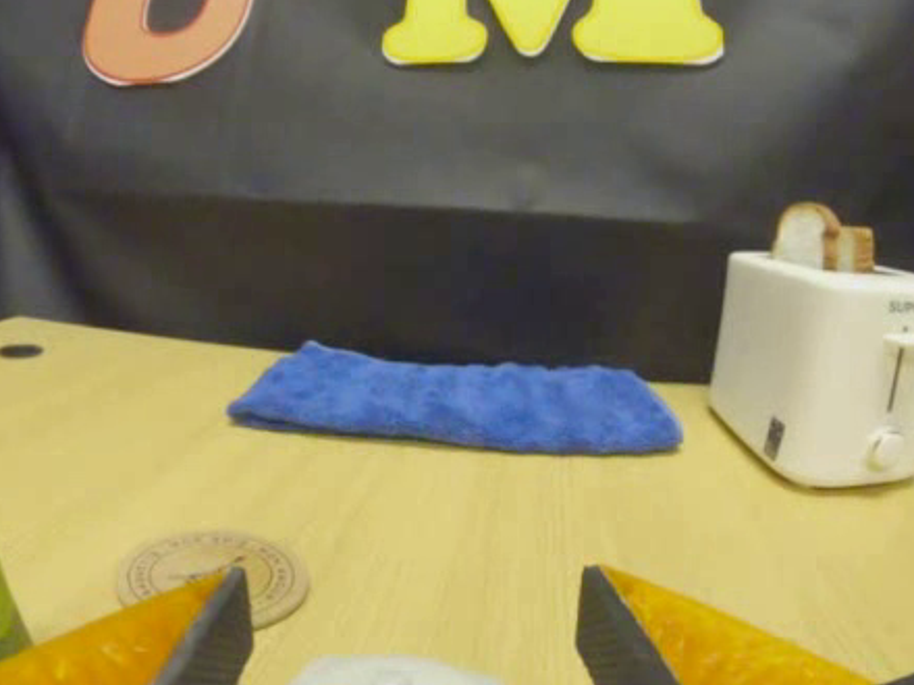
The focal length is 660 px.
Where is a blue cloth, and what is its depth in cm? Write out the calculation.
Pixel: (524, 409)
Edge pixels: (254, 384), (674, 418)
Size in the image = √((674 − 254)² + (418 − 384)²) = 421 px
Real size ≈ 35.4 cm
Distance = focal length × real size / size in the image = 660 × 35.4 / 421 = 55.5 cm
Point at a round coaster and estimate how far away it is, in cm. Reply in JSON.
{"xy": [192, 555], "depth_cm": 29.6}
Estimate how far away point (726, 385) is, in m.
0.528
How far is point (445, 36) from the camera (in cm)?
65.1
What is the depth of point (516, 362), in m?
0.670
